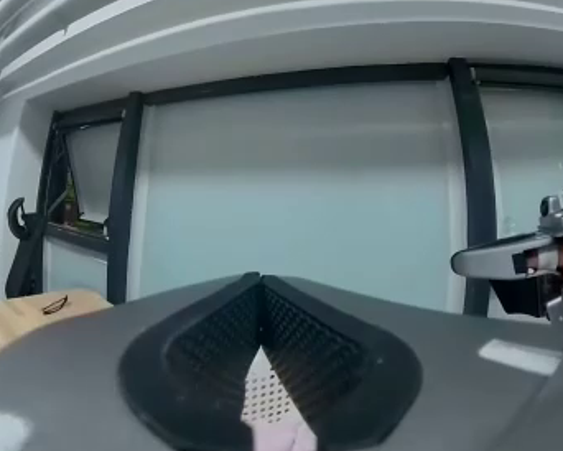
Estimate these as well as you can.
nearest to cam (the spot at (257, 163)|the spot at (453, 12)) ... The spot at (453, 12).
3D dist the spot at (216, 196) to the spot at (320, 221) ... 51 cm.
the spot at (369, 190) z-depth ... 105 cm.
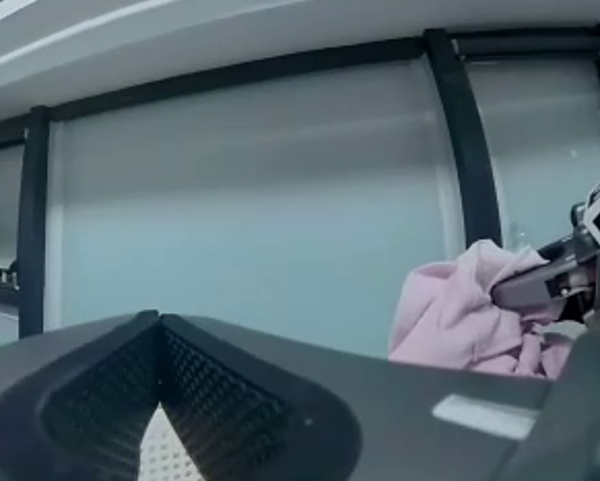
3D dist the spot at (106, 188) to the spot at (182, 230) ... 39 cm.
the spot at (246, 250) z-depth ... 114 cm.
